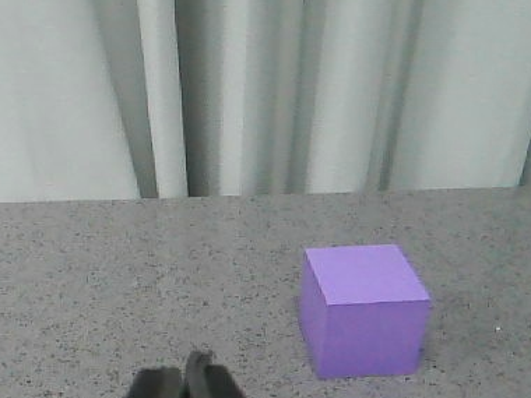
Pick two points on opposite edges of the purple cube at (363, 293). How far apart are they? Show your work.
Actual span ≈ 8.1 cm
Edges: (361, 247), (367, 375)
Span in the image = √((367 - 361)² + (375 - 247)²) = 128 px
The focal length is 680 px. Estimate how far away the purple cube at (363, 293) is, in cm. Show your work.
Depth = focal length × actual span / span in the image = 680 × 8.1 / 128 = 43.0 cm
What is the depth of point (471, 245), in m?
0.552
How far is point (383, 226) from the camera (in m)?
0.579
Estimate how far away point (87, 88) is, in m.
0.575
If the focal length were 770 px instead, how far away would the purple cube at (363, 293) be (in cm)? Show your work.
Depth = focal length × actual span / span in the image = 770 × 8.1 / 128 = 48.7 cm
